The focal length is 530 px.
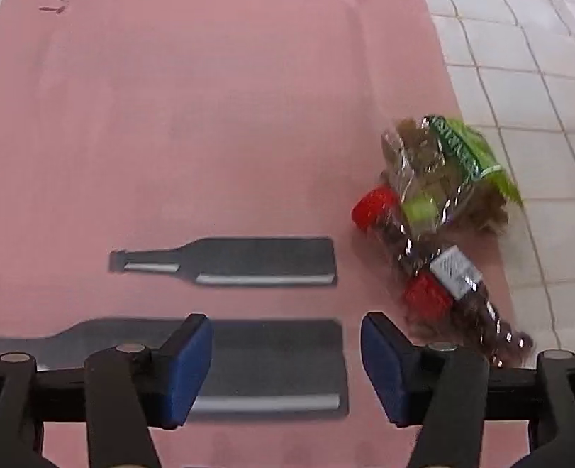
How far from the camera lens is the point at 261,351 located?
21.2cm

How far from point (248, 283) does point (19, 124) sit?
15.1cm

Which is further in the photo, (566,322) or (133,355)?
(566,322)

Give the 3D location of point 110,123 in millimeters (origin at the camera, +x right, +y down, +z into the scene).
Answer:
(-91, -56, 259)

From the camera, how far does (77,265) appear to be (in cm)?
22.1

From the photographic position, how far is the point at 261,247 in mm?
234

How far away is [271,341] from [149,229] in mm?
74

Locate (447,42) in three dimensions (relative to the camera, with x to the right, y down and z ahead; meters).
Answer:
(0.103, -0.122, 0.313)

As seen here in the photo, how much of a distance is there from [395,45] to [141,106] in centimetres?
15.7

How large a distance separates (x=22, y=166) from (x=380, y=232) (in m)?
0.177

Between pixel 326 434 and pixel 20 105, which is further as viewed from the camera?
pixel 20 105

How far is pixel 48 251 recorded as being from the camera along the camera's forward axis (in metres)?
0.223

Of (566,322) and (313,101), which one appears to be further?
(313,101)

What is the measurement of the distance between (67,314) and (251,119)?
133 millimetres

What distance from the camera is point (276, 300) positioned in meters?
0.224

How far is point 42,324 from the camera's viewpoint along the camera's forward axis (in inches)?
8.16

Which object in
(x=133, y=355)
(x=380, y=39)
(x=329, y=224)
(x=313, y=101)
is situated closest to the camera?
(x=133, y=355)

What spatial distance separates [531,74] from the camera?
1.014 feet

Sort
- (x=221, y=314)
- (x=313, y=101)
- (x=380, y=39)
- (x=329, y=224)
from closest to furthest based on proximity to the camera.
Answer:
(x=221, y=314)
(x=329, y=224)
(x=313, y=101)
(x=380, y=39)

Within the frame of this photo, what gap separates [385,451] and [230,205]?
0.128m

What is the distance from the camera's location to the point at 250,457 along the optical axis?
0.191 meters

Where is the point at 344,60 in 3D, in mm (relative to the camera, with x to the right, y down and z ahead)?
(33, -100, 295)

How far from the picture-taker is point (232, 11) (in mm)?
307
